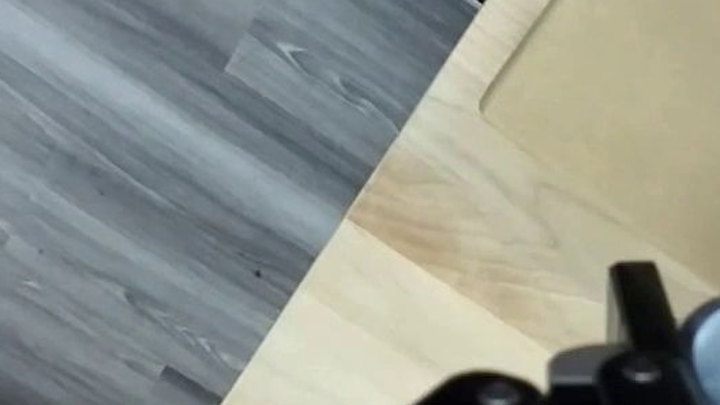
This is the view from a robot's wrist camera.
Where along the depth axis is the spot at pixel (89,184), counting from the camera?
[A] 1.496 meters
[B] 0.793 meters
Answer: [A]
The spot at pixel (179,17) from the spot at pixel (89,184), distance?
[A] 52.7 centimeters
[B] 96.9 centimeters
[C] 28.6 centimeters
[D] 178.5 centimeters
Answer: [C]
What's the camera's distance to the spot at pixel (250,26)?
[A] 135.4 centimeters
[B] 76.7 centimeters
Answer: [A]
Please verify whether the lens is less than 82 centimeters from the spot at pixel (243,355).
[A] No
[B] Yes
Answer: [A]
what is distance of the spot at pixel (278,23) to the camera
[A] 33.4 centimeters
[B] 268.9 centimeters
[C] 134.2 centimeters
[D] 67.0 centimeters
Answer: [C]
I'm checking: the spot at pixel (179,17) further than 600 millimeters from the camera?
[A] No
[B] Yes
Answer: [B]
